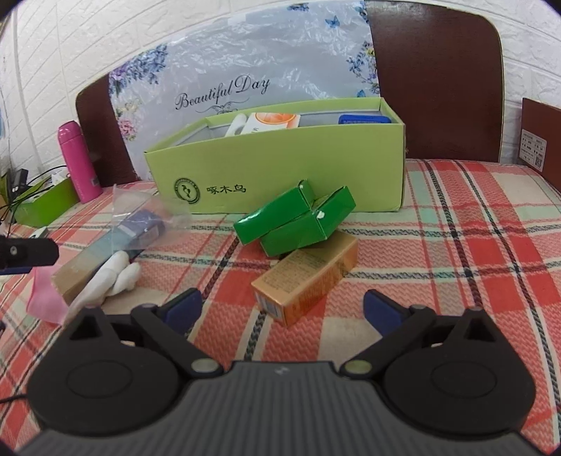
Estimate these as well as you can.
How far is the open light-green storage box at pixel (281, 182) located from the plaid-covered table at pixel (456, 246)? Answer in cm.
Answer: about 17 centimetres
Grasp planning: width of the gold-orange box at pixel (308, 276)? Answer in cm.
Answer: about 4 centimetres
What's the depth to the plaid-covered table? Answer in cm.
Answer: about 19 centimetres
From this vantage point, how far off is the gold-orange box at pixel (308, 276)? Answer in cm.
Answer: about 17 centimetres
